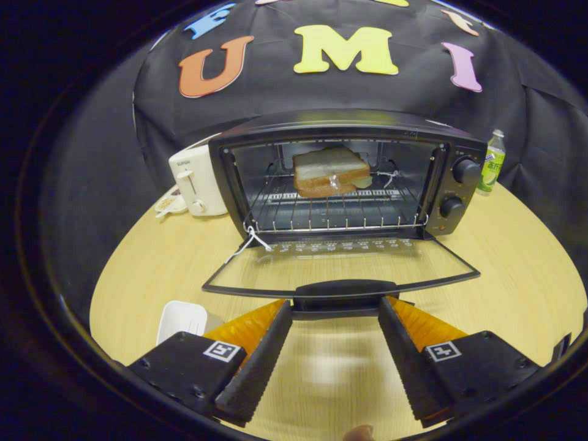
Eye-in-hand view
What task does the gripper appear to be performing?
Handling food in a toaster oven
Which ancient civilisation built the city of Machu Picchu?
The Inca civilisation
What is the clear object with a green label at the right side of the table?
It is a plastic bottle.
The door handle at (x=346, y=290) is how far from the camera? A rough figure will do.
134 millimeters.
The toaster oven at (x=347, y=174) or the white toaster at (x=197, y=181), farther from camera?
The white toaster.
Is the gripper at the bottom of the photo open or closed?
The gripper is open.
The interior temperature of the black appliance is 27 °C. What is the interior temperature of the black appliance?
The interior temperature of the black appliance is 27 °C.
